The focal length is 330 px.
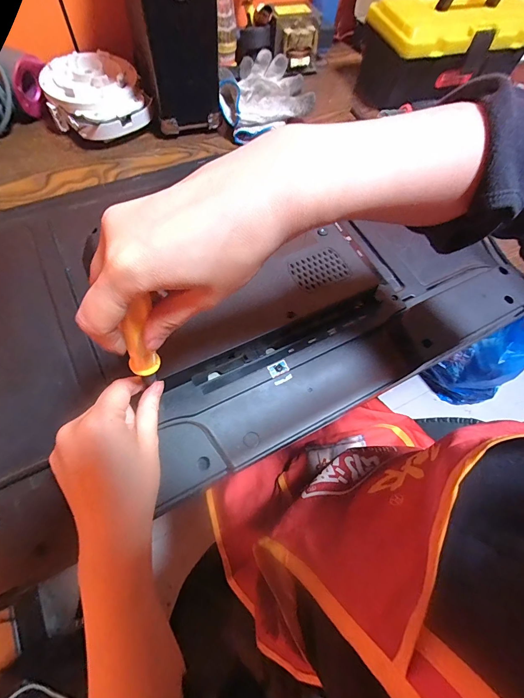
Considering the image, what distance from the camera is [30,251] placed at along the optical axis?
35.9cm

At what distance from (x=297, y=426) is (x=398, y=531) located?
0.123 meters

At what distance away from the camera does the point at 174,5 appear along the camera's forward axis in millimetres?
393

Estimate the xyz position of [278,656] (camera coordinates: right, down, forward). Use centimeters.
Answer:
(1.9, 35.6, 37.8)

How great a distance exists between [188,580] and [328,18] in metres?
1.073

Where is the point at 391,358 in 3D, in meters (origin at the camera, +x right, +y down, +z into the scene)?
(0.139, 0.010, 0.351)

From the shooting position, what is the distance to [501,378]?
1.018m

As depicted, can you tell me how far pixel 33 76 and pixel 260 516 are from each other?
724 millimetres

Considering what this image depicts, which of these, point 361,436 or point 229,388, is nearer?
point 229,388

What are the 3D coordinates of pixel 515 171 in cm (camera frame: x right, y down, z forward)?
(12.6, -8.8, 16.3)

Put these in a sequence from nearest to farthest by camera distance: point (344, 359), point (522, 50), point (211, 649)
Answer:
1. point (344, 359)
2. point (211, 649)
3. point (522, 50)

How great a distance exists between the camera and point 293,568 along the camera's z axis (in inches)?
10.04

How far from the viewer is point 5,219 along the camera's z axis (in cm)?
39.0

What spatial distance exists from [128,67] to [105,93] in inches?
3.29

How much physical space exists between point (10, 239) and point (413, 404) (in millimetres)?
1194

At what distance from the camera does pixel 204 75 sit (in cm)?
46.9

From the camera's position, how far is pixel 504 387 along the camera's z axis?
1136mm

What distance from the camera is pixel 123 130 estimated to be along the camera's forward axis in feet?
1.601

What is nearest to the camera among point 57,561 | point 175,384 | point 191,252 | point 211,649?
point 191,252

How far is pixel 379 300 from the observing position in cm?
36.9

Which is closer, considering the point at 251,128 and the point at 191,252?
the point at 191,252

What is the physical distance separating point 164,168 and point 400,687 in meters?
0.598

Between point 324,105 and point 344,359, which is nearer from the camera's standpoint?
point 344,359
